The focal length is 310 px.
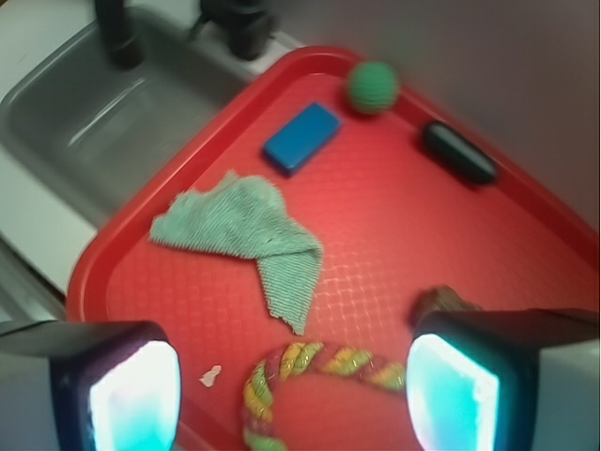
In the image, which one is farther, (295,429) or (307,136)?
(307,136)

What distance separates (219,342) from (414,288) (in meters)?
0.141

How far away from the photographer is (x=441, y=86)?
0.799 ft

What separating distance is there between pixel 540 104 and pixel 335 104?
154mm

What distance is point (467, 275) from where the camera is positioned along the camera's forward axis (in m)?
0.229

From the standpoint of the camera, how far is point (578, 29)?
0.162 meters

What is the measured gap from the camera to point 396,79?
0.249 m

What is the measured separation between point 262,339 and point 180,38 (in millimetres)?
271

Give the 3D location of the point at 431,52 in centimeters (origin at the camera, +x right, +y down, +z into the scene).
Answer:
(11.3, -13.8, 23.0)

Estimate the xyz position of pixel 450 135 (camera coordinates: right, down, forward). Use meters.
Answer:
(0.132, -0.076, 0.242)

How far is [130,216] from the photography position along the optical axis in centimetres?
20.1

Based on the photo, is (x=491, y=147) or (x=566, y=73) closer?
(x=566, y=73)

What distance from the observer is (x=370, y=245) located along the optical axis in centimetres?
22.7

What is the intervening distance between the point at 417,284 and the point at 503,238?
9.0 cm

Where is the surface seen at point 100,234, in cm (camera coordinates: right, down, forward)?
(-11.9, 0.3, 19.5)

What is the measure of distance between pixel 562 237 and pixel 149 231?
0.334 meters

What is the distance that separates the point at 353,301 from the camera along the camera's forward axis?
0.213 meters

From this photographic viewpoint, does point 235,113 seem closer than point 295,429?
No

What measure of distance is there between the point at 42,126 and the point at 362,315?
0.952 ft

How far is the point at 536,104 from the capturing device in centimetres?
21.1

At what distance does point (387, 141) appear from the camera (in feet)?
0.838
